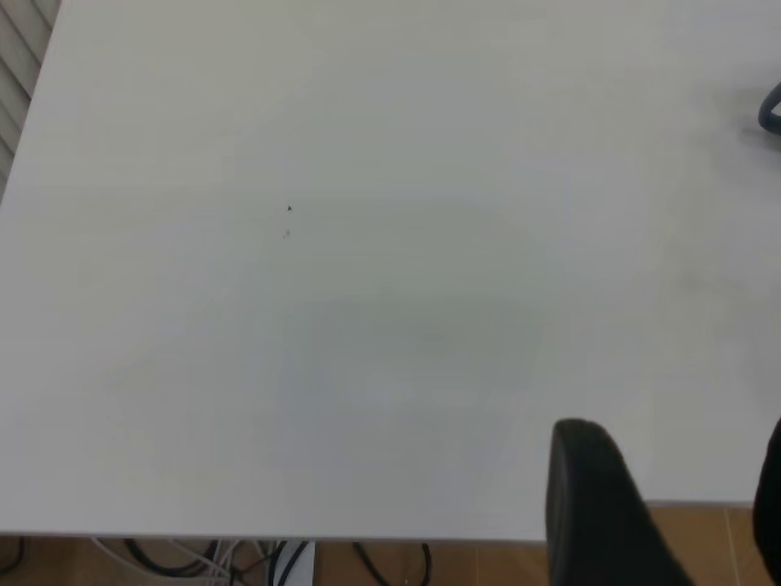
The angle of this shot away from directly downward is 27°.
